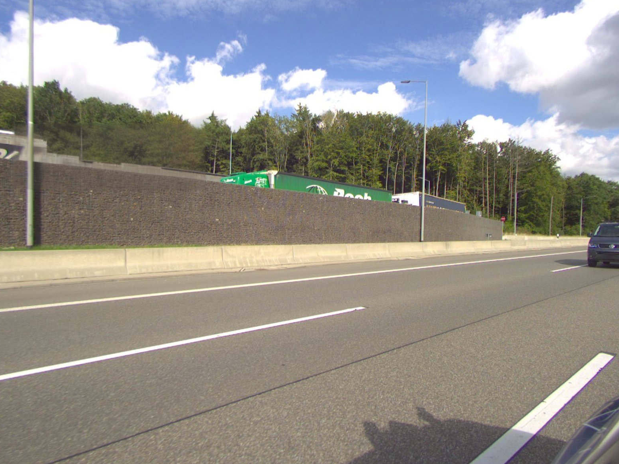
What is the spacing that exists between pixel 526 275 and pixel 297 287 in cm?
858

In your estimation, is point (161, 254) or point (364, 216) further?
point (364, 216)

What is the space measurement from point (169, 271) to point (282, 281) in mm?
3890

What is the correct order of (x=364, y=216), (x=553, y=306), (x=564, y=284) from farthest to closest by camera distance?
(x=364, y=216) > (x=564, y=284) > (x=553, y=306)

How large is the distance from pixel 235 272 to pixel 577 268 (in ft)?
44.5

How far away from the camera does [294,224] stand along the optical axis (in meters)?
21.7

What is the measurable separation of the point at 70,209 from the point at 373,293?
11.5m

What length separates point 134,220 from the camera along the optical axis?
1554cm

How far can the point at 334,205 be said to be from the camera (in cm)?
2406

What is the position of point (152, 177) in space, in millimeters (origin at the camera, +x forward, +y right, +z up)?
(15996, -6572, 2188)

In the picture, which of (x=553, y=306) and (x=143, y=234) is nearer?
(x=553, y=306)

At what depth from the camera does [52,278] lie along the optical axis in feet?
33.2

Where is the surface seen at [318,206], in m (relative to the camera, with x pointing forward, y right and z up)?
(23.14, 0.51, 1.46)

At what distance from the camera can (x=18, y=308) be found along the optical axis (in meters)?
6.84

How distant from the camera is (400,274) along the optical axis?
44.2 ft

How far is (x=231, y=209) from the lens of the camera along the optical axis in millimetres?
18882

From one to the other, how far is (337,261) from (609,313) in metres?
10.7

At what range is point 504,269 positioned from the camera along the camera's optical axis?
15.8 meters

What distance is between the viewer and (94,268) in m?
11.1

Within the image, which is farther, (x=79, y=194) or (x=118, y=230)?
(x=118, y=230)

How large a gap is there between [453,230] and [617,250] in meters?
17.2

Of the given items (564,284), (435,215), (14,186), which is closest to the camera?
(564,284)

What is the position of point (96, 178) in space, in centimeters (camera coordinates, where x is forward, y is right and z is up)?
(1449, -813, 199)
